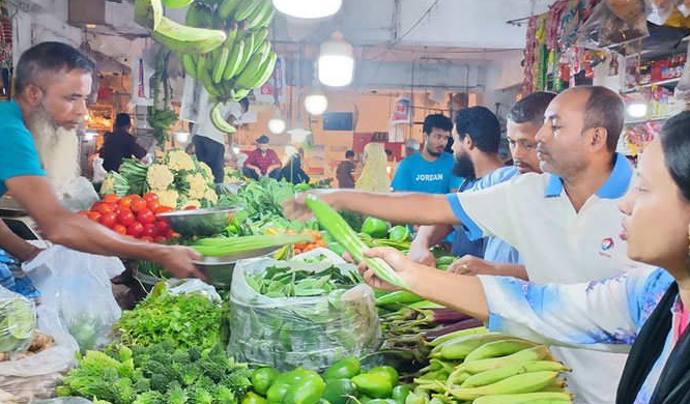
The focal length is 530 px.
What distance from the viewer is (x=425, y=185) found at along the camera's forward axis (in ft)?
19.0

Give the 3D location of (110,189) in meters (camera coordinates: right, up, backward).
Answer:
(-1.64, 0.09, -3.71)

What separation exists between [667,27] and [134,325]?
557 cm

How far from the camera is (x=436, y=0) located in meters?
8.95

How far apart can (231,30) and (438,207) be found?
2.22 metres

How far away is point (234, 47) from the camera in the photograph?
13.0 feet

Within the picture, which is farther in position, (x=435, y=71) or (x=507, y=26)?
(x=435, y=71)

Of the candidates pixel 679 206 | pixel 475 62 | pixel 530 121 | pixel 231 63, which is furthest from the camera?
pixel 475 62

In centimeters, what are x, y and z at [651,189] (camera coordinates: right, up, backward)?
(73, 3, -128)

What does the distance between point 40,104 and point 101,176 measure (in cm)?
309

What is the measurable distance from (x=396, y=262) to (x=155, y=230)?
1967 mm

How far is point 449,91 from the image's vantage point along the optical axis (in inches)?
613

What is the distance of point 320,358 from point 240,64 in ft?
9.65

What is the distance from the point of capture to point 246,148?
772 inches

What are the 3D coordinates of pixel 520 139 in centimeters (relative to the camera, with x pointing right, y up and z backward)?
(100, 36, -306)

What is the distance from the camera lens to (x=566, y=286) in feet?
5.64

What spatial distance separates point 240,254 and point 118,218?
44.7 inches

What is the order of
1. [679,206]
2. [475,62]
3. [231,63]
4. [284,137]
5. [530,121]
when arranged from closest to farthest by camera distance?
[679,206] < [530,121] < [231,63] < [475,62] < [284,137]

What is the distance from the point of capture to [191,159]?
14.4 feet

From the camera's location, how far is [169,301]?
2.27 m

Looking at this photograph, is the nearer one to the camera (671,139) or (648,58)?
(671,139)

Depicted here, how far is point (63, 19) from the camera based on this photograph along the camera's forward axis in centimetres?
641

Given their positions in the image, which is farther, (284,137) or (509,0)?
(284,137)
